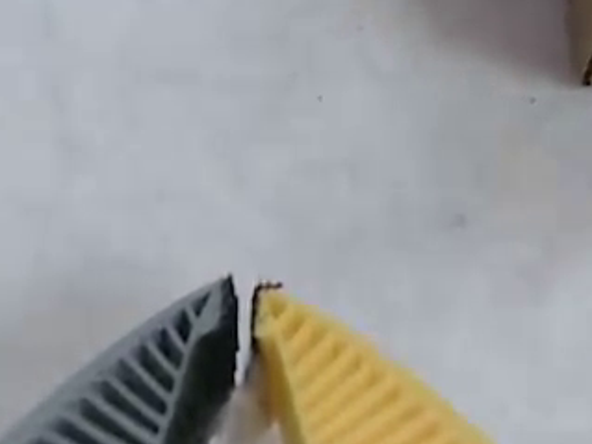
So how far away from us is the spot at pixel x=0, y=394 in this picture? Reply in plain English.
The depth of the spot at pixel x=0, y=394 is 16.7 cm.
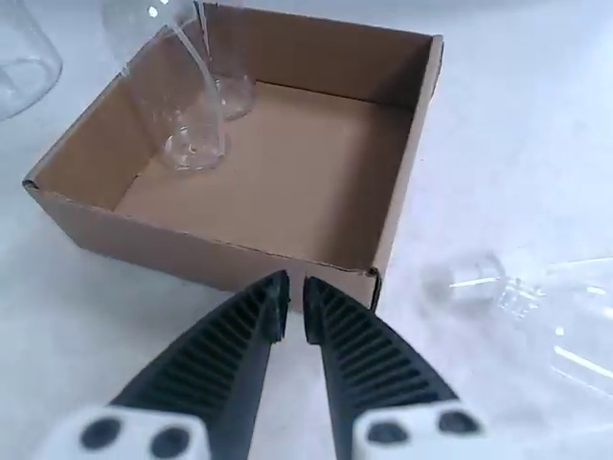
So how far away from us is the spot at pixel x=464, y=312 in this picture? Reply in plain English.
The depth of the spot at pixel x=464, y=312 is 20.2 cm.
